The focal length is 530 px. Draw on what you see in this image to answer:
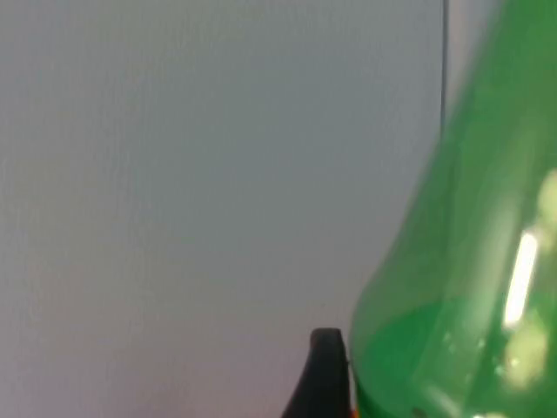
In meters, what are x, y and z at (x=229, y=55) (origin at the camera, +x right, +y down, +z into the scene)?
(-0.018, -0.057, 0.187)

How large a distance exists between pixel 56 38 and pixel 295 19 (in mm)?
83

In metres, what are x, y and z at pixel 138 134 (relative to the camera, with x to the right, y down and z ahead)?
(-0.049, -0.029, 0.182)

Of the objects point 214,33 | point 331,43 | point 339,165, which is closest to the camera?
point 214,33

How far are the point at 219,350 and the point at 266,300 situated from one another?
2.9cm

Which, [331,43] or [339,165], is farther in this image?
[339,165]

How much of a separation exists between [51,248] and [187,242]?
4.7cm

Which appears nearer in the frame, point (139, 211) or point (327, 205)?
point (139, 211)

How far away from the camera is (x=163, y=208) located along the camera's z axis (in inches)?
7.68

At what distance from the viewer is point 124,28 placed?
0.170 metres

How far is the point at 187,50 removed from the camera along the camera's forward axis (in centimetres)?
18.0

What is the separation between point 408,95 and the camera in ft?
0.743

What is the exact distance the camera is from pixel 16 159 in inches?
6.63

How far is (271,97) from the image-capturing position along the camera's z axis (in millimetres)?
200

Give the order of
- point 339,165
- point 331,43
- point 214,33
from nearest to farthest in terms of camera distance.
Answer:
point 214,33 → point 331,43 → point 339,165

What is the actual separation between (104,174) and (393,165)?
12.3 centimetres

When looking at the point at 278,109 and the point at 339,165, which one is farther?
the point at 339,165

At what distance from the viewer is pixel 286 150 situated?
0.212 meters

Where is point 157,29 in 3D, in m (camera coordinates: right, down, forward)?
(-0.041, -0.062, 0.175)

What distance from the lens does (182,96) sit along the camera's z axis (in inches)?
7.25

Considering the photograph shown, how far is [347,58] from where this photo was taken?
0.686 ft

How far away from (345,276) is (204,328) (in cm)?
7.0

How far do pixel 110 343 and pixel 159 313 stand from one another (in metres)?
0.021
